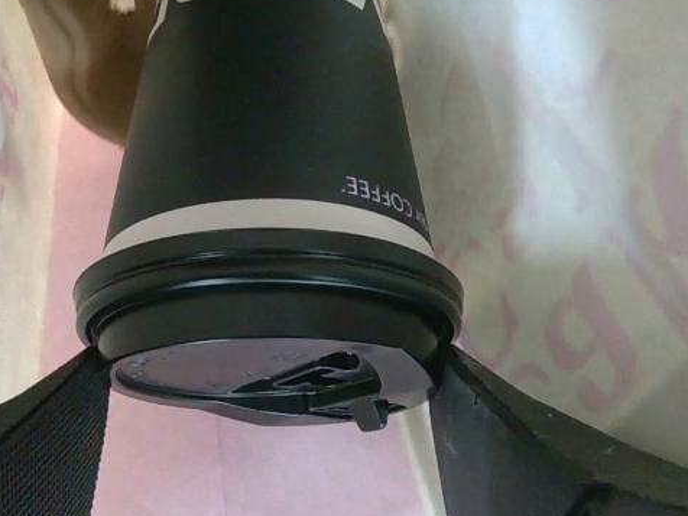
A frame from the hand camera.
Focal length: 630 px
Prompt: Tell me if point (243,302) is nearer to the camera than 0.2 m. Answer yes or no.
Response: Yes.

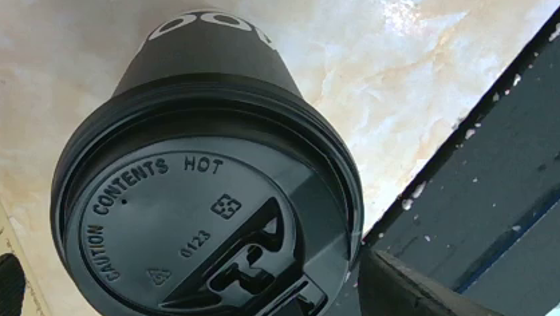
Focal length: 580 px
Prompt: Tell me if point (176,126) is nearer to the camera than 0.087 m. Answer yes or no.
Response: No.

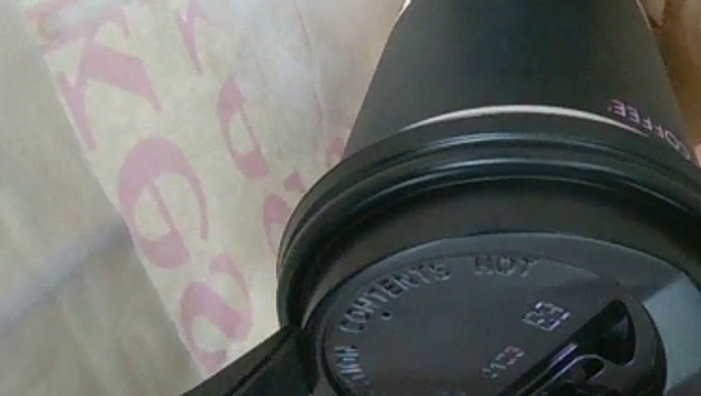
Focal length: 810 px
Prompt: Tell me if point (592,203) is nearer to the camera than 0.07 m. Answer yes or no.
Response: No.

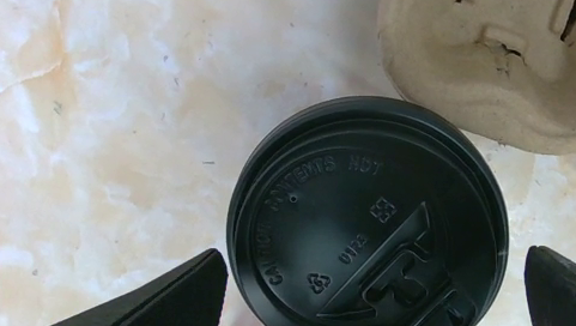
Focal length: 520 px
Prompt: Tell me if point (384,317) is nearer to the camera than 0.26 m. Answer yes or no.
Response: Yes.

